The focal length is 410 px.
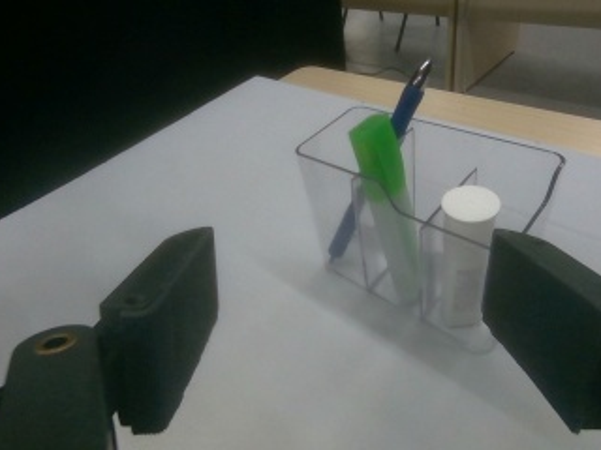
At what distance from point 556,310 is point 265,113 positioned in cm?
47.2

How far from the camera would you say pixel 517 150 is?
20.3 centimetres

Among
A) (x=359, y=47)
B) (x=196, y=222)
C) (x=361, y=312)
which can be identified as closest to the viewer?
(x=361, y=312)

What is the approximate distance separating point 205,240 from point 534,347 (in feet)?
0.22

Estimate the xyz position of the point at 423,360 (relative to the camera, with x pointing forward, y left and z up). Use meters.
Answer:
(0.235, -0.071, -0.079)

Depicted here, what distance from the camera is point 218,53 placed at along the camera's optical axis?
41.50 inches

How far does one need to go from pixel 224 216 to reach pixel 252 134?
0.467ft

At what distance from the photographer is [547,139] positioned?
0.40 metres

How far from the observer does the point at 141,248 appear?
1.178 ft

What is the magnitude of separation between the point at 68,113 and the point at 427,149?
2.637ft

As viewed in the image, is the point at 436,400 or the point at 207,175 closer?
the point at 436,400

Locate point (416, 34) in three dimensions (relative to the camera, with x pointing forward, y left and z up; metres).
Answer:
(2.313, -0.662, 1.093)

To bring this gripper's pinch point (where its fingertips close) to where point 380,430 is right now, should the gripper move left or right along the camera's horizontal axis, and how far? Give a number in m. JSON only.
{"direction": "right", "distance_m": 0.029}

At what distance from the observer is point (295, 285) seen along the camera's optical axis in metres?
0.29

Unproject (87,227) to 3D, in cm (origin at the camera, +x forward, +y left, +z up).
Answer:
(39.7, 20.4, -0.3)

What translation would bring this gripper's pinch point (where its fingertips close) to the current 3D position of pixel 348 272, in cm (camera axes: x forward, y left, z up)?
(17.0, -2.1, -2.7)

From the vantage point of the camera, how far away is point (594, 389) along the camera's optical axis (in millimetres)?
62

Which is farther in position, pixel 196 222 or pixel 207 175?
pixel 207 175

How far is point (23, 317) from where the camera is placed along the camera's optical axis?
324mm

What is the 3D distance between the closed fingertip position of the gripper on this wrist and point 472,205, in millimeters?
106

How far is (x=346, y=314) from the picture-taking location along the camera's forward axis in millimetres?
269

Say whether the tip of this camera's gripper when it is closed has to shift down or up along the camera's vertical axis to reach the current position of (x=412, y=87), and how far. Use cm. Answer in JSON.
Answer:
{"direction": "up", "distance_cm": 8.3}

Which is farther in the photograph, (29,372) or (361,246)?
(361,246)

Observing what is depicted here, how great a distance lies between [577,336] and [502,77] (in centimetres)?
207.0

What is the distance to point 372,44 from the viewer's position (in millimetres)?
2343

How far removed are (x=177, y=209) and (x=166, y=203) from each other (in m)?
0.02

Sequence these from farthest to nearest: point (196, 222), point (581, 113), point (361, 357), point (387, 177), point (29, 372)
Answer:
1. point (581, 113)
2. point (196, 222)
3. point (361, 357)
4. point (387, 177)
5. point (29, 372)
